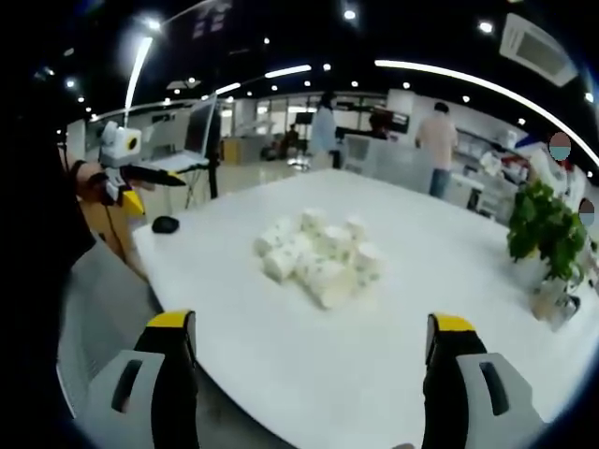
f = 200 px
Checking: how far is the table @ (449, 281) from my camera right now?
The estimated depth of the table @ (449, 281) from the camera is 36.2 centimeters.
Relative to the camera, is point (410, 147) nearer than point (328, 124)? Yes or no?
yes
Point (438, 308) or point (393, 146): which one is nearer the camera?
Between point (393, 146) and point (438, 308), the nearer to the camera turns out to be point (438, 308).
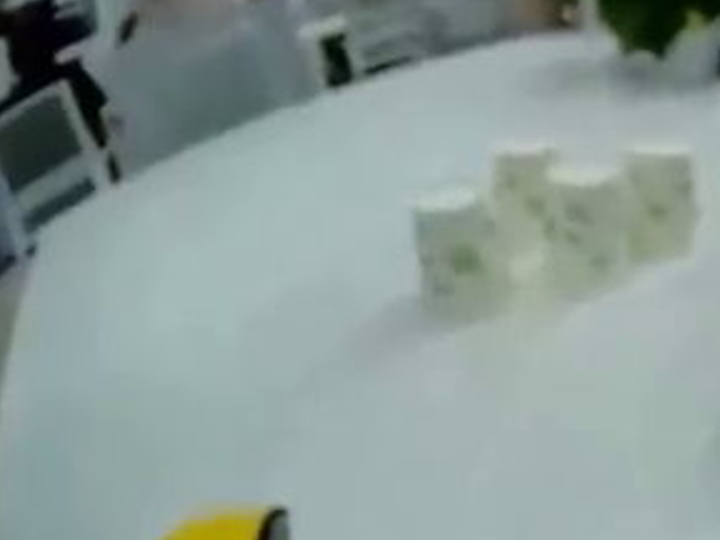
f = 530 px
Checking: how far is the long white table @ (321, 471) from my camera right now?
The estimated depth of the long white table @ (321, 471) from the camera is 29.0 centimeters.
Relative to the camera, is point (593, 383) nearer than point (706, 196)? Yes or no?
yes
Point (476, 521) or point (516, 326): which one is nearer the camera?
Between point (516, 326) and point (476, 521), the nearer to the camera turns out to be point (476, 521).
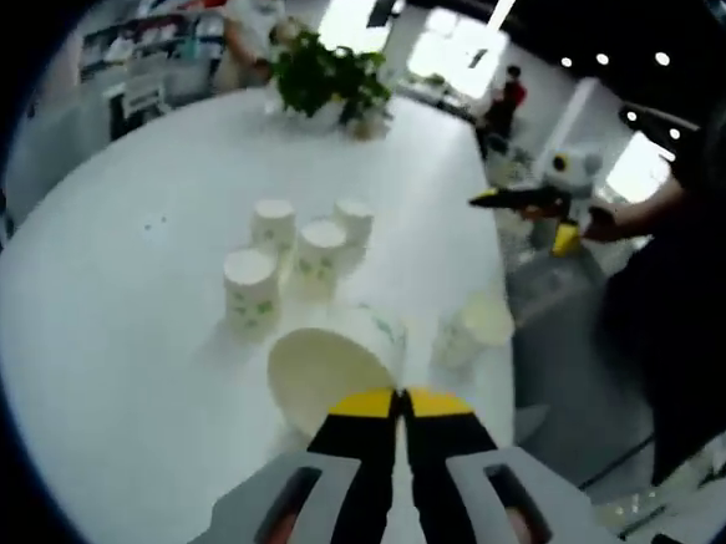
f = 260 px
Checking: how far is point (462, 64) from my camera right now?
The estimated depth of point (462, 64) from the camera is 355.4 centimeters.
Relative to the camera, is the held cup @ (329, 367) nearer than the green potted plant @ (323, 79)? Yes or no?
yes
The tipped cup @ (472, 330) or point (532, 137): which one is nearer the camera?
Between point (532, 137) and the tipped cup @ (472, 330), the nearer to the camera turns out to be the tipped cup @ (472, 330).
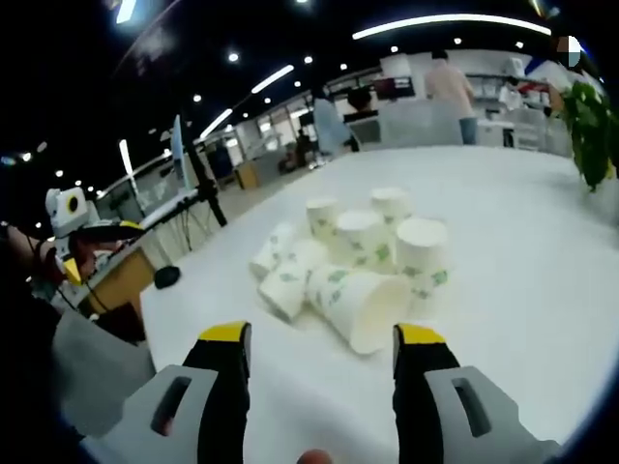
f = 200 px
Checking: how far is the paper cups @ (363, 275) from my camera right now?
The estimated depth of the paper cups @ (363, 275) from the camera is 16.5 centimeters.
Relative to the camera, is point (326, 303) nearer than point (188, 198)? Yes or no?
yes
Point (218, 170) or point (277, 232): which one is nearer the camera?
Between point (277, 232) and point (218, 170), the nearer to the camera turns out to be point (277, 232).
